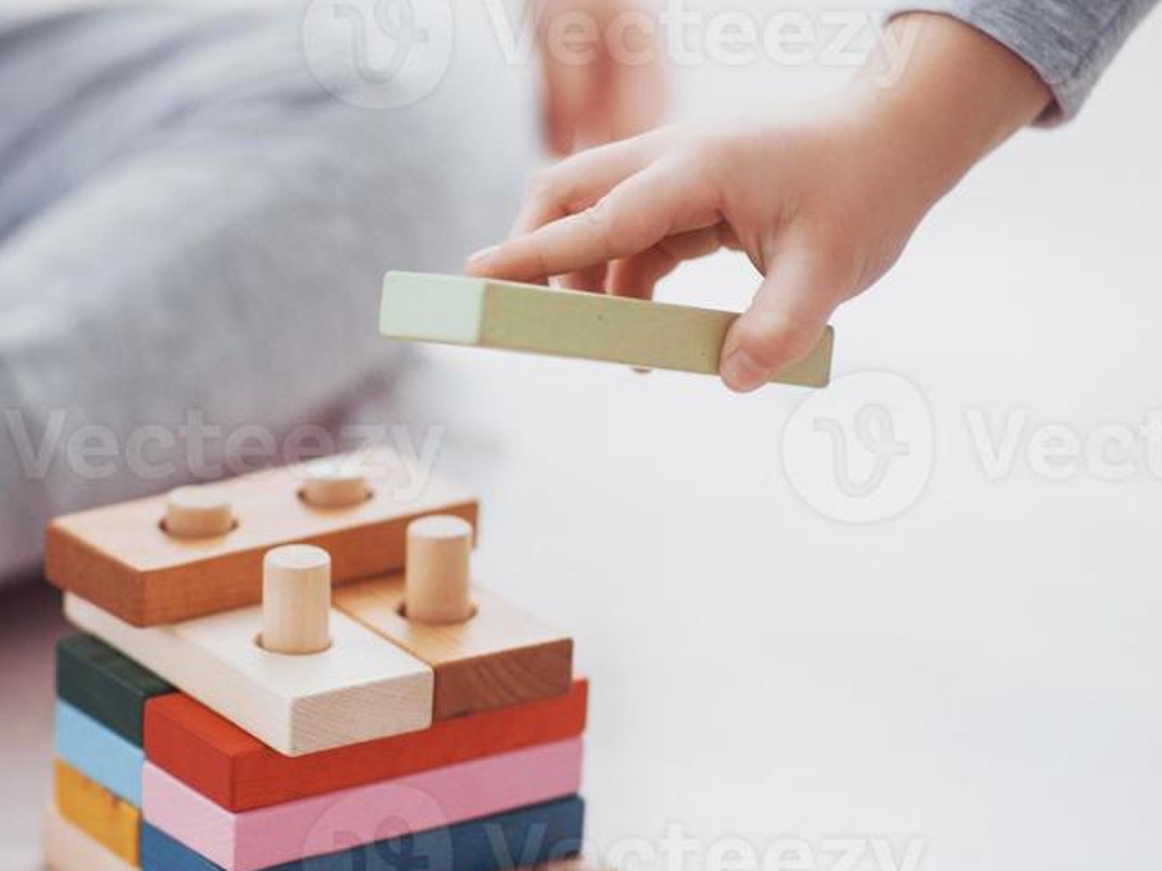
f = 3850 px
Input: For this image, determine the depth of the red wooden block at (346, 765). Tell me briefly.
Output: 98.5 centimeters, roughly.
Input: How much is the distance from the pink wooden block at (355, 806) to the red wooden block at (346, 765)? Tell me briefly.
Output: Close to 1.4 centimeters.
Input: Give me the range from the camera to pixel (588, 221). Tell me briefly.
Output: Roughly 96.8 centimeters.
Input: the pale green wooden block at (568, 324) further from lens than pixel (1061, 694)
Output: No.
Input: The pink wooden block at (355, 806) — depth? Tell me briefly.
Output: About 99.2 centimeters.
